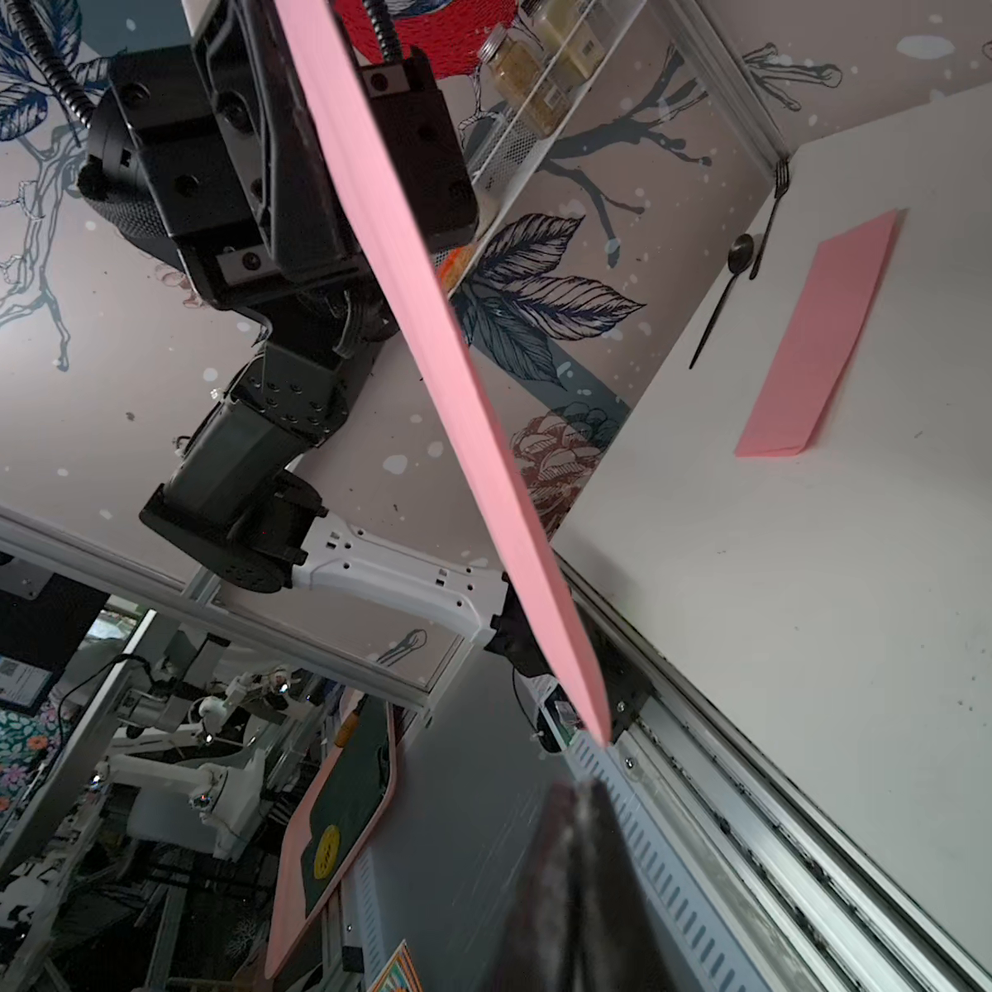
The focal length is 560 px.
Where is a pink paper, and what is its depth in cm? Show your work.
Position in the image: (851, 256)
Endpoints: (770, 456), (868, 221)
Size in pixels = √((868 − 770)² + (456 − 221)²) = 255 px
True size ≈ 30.5 cm
Distance = focal length × true size / size in pixels = 560 × 30.5 / 255 = 67.0 cm
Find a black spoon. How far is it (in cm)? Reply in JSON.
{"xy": [741, 253], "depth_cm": 81.7}
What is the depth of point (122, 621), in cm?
83.2
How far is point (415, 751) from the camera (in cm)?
85.0
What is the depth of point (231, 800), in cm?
122.9
